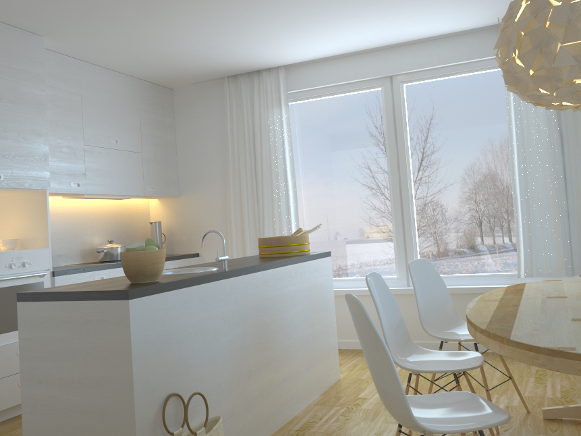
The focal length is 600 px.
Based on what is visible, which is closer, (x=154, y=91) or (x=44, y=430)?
(x=44, y=430)

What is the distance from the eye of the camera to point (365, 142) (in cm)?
557

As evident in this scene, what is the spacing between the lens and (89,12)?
13.0 ft

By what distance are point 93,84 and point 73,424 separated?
11.4ft

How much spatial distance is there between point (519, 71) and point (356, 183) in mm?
2989

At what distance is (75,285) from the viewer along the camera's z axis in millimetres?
2733

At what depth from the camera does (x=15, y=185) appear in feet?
13.3

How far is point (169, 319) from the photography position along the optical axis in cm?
257

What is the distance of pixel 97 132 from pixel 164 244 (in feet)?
5.30

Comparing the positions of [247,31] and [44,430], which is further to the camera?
[247,31]

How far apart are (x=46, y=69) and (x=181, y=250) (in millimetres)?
2360

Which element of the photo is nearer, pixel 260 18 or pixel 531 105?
pixel 260 18

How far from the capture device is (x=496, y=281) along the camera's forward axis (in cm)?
512

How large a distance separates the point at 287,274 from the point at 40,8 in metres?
2.38

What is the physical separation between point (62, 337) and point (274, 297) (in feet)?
4.54

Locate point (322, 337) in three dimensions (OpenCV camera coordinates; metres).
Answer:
(0.23, 0.84, 4.25)

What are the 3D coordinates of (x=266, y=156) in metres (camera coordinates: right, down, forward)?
(-0.24, -0.59, 5.78)

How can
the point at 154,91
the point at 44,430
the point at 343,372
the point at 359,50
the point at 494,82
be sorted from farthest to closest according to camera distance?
the point at 154,91, the point at 359,50, the point at 494,82, the point at 343,372, the point at 44,430

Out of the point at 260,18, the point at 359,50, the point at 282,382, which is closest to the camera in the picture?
the point at 282,382

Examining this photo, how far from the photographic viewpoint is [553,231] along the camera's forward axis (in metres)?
4.78

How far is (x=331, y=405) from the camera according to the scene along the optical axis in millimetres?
3867

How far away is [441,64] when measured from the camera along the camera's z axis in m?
5.20

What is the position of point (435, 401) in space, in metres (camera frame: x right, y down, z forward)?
(0.54, 0.69, 2.29)
